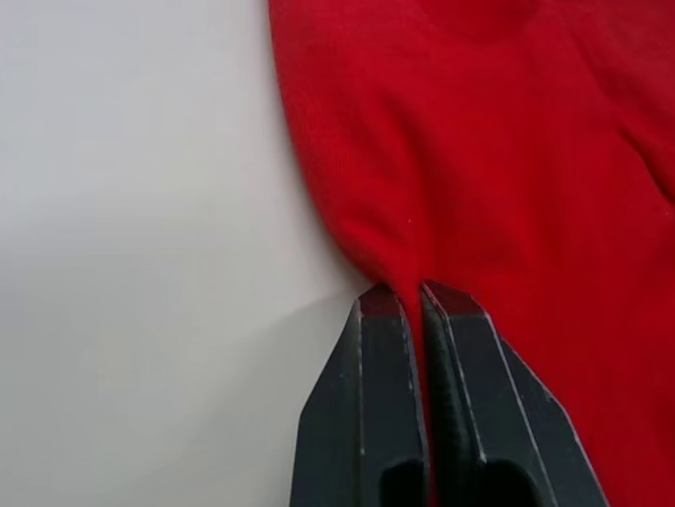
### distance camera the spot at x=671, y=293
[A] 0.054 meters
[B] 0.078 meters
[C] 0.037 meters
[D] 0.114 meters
D

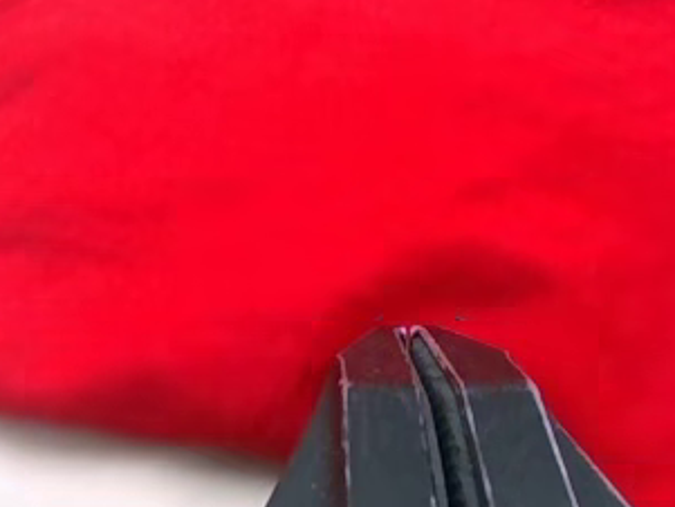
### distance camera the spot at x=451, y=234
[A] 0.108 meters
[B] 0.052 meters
A

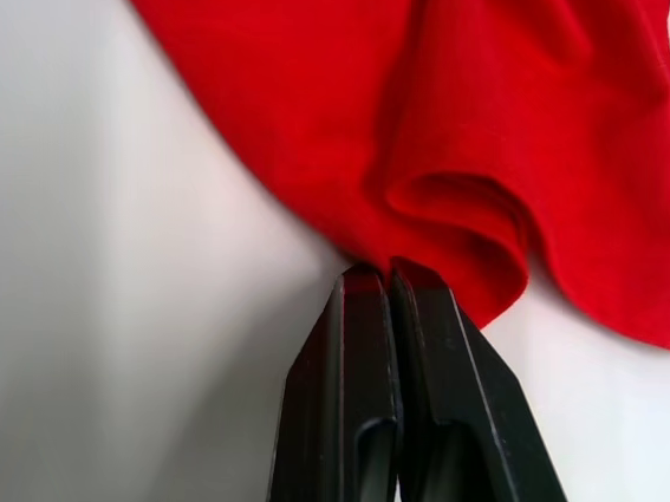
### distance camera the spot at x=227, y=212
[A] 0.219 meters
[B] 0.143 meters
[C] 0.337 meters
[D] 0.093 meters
D

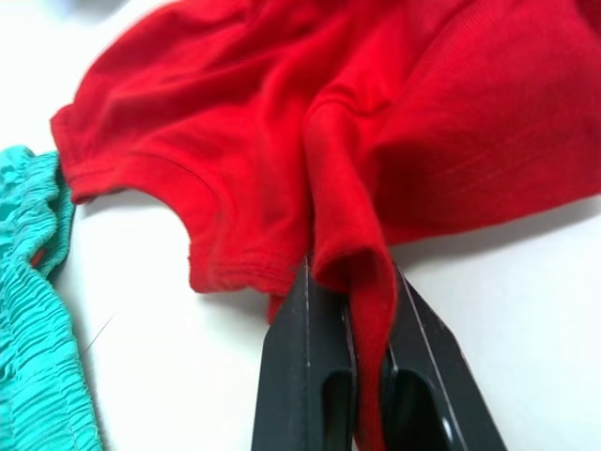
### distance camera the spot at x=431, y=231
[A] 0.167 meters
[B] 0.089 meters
B

